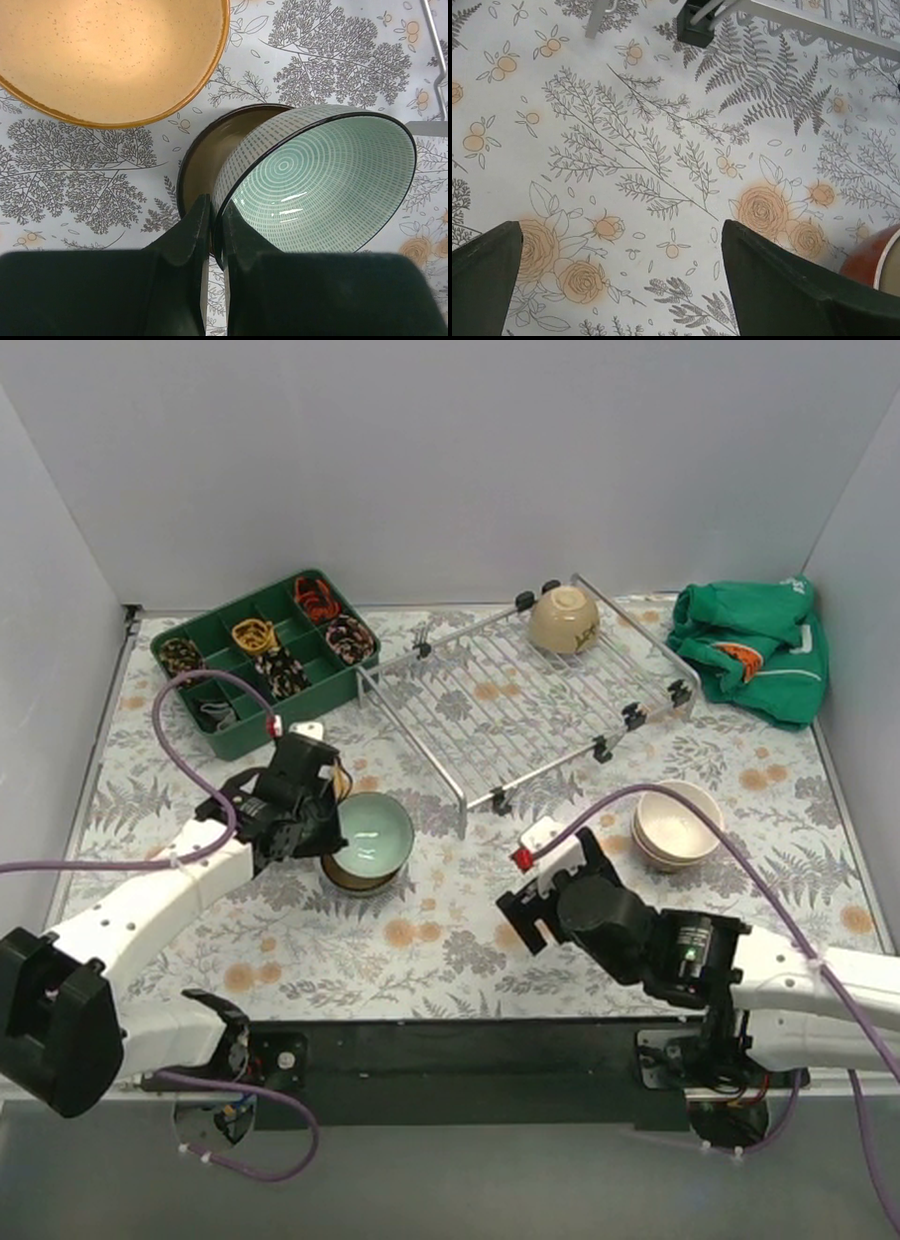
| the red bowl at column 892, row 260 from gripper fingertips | 18 cm |
